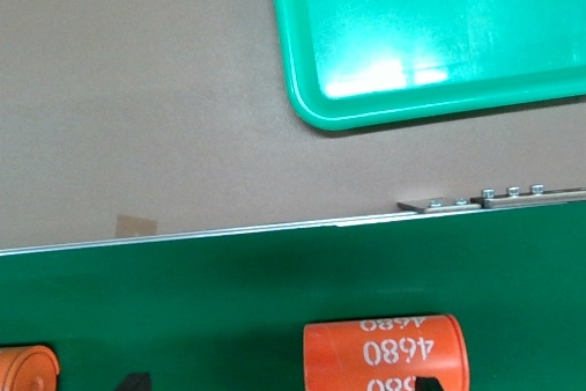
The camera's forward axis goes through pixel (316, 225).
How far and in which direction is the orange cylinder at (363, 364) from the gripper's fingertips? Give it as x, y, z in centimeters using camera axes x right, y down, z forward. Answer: (3.5, 1.1, 6.1)
